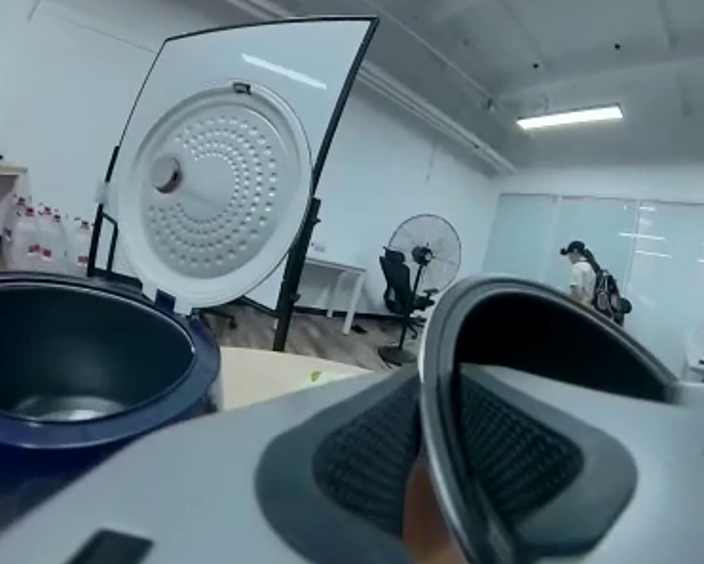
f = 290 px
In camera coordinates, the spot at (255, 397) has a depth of 570 millimetres.
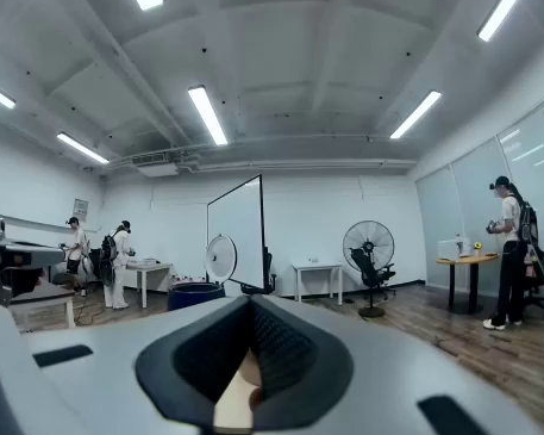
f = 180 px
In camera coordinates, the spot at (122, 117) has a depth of 2399 millimetres.
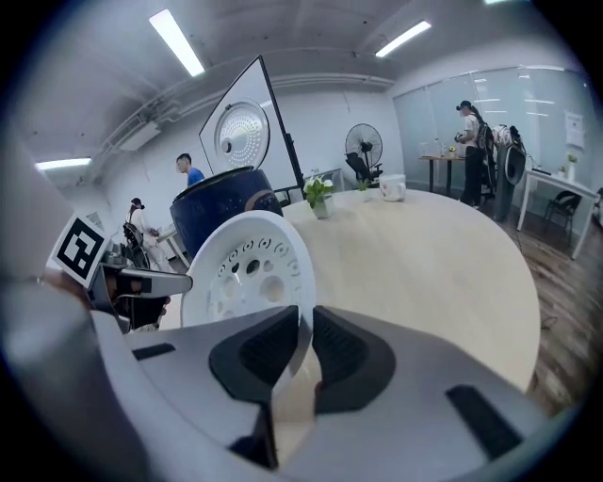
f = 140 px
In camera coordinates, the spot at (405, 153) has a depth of 3110 millimetres.
